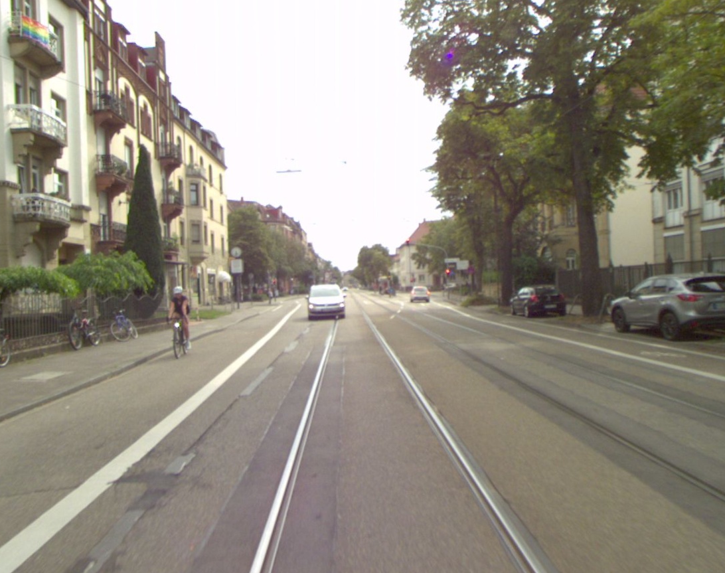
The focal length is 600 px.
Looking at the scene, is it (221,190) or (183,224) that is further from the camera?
(221,190)

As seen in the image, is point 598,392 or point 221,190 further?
point 221,190

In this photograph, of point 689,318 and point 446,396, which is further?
point 689,318

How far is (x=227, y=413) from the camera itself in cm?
806

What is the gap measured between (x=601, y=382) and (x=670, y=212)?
102ft

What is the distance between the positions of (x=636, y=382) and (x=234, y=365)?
7834 mm

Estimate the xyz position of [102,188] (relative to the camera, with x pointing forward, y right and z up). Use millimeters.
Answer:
(31278, -13928, 5205)

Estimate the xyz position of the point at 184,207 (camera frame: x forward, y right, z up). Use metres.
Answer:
(44.75, -13.58, 5.92)

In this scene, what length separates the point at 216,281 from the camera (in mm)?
59033

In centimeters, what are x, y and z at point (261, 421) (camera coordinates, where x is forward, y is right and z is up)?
(752, -130, -170)

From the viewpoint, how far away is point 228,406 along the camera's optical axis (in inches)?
337

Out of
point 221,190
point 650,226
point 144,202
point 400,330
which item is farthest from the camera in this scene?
point 221,190

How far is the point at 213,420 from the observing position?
763cm

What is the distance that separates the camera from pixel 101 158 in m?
32.3

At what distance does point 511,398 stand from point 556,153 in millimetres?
16264

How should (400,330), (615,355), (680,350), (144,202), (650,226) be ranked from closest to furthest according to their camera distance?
(615,355) → (680,350) → (400,330) → (144,202) → (650,226)

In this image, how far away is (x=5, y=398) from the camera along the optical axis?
938 centimetres

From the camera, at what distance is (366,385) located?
9.78 m

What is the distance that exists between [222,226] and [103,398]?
55474 millimetres

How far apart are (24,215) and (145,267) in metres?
5.25

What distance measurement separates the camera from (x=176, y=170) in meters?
45.1

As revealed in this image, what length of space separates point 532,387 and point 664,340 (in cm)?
881

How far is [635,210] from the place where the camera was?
45622mm
